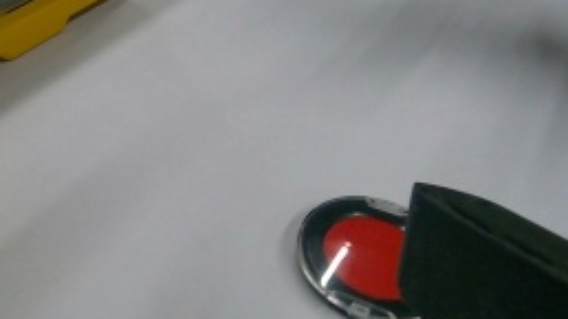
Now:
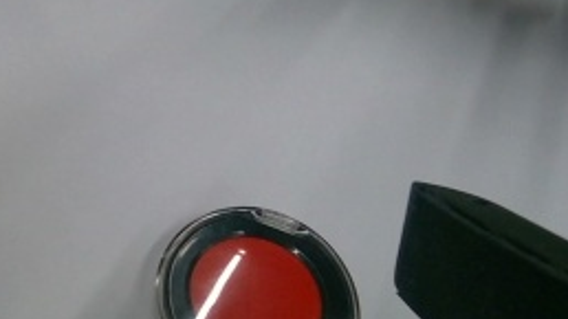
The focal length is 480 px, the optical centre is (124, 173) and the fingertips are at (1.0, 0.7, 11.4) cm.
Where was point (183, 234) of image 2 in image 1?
[312, 214]
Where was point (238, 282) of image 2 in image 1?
[360, 247]
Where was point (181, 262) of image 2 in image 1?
[314, 233]
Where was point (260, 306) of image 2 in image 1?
[379, 263]
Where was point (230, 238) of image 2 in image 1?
[350, 218]
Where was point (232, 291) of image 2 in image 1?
[355, 253]
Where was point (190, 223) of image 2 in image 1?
[316, 207]
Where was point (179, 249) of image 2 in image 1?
[311, 224]
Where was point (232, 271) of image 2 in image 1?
[354, 240]
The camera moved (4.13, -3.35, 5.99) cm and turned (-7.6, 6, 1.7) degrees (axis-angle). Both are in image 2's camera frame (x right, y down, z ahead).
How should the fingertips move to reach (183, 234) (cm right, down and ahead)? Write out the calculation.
Match in image 1: (312, 214)
Lens distortion: small
Corrected for the turn = (312, 214) rotated by (7.6, -6, -1.7) degrees = (256, 145)
Disparity in y = 145 - 234 = -89 px
Pixels from centre = 145 - 173 = -28 px
Depth = (focal length · move down - pixels from centre · move ahead) / disparity = (480 · (-3.35) - (-28) · 5.99) / (-89) = (-1608 - (-167.72)) / (-89) = -1440.28 / (-89) = 16.2 cm
Right of the camera = (x - centre x) · depth / focal length = (183 - 124) · 16.2 / 480 = 2.0 cm
Down from the camera = (y - centre y) · depth / focal length = (234 - 173) · 16.2 / 480 = 2.1 cm
Offset = (right, down, depth) - fingertips = (2.0, 2.1, 16.2) - (1.0, 0.7, 11.4) = (1.0, 1.4, 4.8) cm
Is that point where the fingertips would close? no
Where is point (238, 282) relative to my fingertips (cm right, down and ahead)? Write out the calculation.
Match in image 1: (360, 247)
Lens distortion: small
Corrected for the turn = (360, 247) rotated by (7.6, -6, -1.7) degrees = (299, 175)
Disparity in y = 175 - 282 = -107 px
Pixels from centre = 175 - 173 = 2 px
Depth = (focal length · move down - pixels from centre · move ahead) / disparity = (480 · (-3.35) - 2 · 5.99) / (-107) = (-1608 - 11.98) / (-107) = -1619.98 / (-107) = 15.1 cm
Right of the camera = (x - centre x) · depth / focal length = (238 - 124) · 15.1 / 480 = 3.6 cm
Down from the camera = (y - centre y) · depth / focal length = (282 - 173) · 15.1 / 480 = 3.4 cm
Offset = (right, down, depth) - fingertips = (3.6, 3.4, 15.1) - (1.0, 0.7, 11.4) = (2.6, 2.7, 3.7) cm
Is that point where the fingertips would close? no
